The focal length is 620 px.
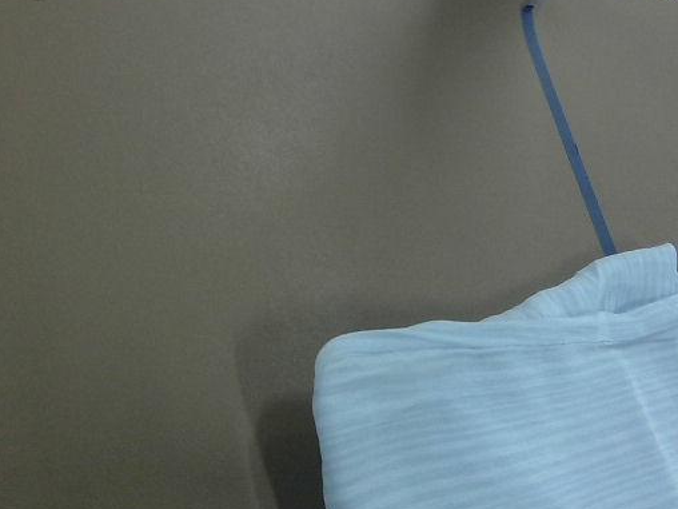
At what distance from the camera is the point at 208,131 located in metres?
0.259

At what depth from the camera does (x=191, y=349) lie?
0.215 meters

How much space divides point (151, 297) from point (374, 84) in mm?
162

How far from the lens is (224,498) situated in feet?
0.649

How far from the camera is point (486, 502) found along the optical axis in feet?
0.695

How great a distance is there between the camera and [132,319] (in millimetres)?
210

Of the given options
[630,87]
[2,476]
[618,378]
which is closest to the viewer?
[2,476]

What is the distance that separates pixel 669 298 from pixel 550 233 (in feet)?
0.212

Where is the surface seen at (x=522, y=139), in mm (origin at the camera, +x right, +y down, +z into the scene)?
(99, -62, 342)

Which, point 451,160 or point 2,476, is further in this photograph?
point 451,160

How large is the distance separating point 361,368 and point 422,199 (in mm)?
115

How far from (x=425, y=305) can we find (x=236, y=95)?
123 millimetres

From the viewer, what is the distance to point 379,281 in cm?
26.1

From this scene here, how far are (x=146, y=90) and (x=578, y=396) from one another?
21.8 cm

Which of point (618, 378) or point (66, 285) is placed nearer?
point (66, 285)

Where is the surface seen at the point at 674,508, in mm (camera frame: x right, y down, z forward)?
(140, 106, 262)

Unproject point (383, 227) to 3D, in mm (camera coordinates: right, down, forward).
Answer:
(20, -12, 275)

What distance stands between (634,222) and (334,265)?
19.4 cm

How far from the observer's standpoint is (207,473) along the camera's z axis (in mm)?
199

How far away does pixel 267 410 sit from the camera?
0.712ft

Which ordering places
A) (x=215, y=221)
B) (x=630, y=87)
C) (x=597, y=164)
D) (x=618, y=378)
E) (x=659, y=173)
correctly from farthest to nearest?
(x=630, y=87), (x=659, y=173), (x=597, y=164), (x=618, y=378), (x=215, y=221)

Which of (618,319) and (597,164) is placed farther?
(597,164)

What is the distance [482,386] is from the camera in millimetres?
228
